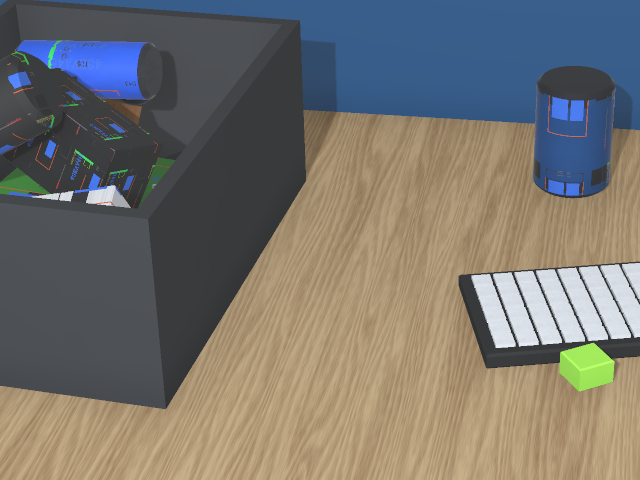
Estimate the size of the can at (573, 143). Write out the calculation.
Real size ≈ 12.6 cm
Edges: (571, 197), (576, 66)
Size in pixels = √((576 - 571)² + (197 - 66)²) = 131 px
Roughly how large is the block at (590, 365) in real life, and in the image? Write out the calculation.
Real size ≈ 4.3 cm
Edges: (561, 374), (612, 360)
Size in pixels = √((612 - 561)² + (374 - 360)²) = 53 px
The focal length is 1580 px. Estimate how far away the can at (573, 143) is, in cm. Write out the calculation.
Distance = focal length × real size / size in pixels = 1580 × 12.6 / 131 = 152.0 cm
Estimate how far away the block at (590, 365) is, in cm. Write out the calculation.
Distance = focal length × real size / size in pixels = 1580 × 4.3 / 53 = 128.2 cm
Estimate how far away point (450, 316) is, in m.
1.345
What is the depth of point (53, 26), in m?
1.550
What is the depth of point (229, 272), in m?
1.360
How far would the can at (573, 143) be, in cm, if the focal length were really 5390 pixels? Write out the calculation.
Distance = focal length × real size / size in pixels = 5390 × 12.6 / 131 = 518.4 cm
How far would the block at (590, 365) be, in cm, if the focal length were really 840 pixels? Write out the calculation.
Distance = focal length × real size / size in pixels = 840 × 4.3 / 53 = 68.2 cm
